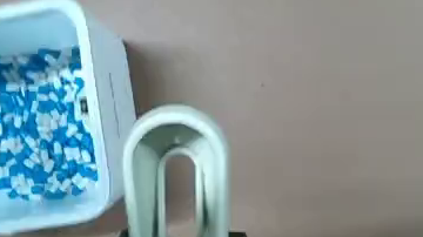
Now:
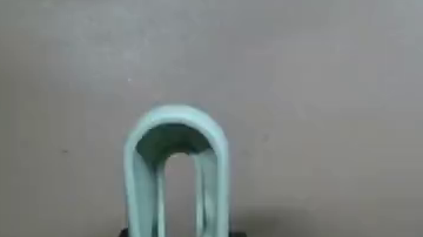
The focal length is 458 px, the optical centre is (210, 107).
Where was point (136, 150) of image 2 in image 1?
moved
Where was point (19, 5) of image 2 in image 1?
out of view
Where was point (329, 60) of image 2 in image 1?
out of view
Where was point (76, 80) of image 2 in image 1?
out of view
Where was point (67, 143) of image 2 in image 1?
out of view
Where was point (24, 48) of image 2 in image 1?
out of view
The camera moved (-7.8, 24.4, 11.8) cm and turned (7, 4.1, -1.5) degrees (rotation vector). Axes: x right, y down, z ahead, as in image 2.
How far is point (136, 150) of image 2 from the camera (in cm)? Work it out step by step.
Same point in image 1: it moved, so can't triangulate
Estimated depth ≈ 13.0 cm
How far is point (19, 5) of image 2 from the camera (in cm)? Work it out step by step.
Same point in image 1: out of view, so can't triangulate
Estimated depth ≈ 26.9 cm
